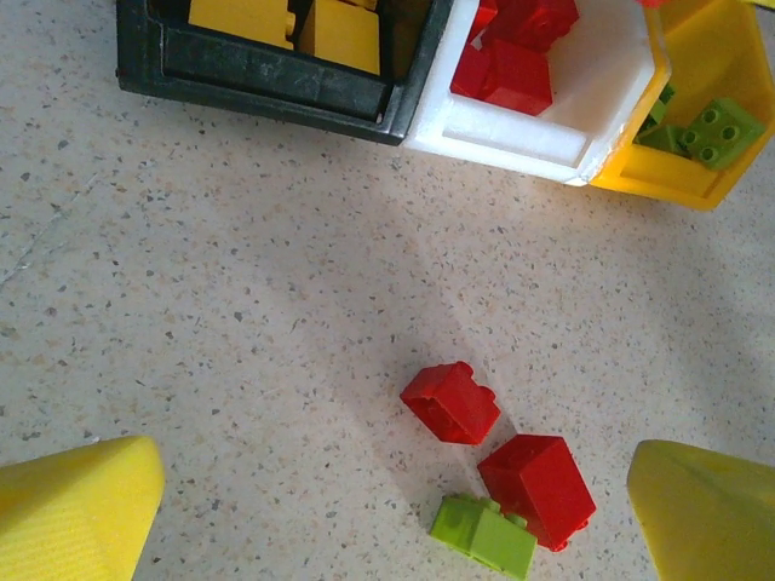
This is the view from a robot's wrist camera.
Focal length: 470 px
Comparing the black bin seen at (171,59) with the green lego seen at (472,525), the fingertips are nearer to the green lego.
Aligning the fingers with the yellow bin seen at (715,47), as seen in the wrist camera, takes a vertical move of 0.075 m up.
Seen from the wrist camera, the white bin seen at (601,65) sits off the gripper axis vertically, at 0.066 m up.
Ignoring sideways offset, the yellow bin seen at (715,47) is ahead of the fingertips along the gripper's axis by 0.300 m.
To grasp the yellow bin seen at (715,47), the jaws have to slide right.
To bring the tool in line with the white bin seen at (601,65), nudge it right.
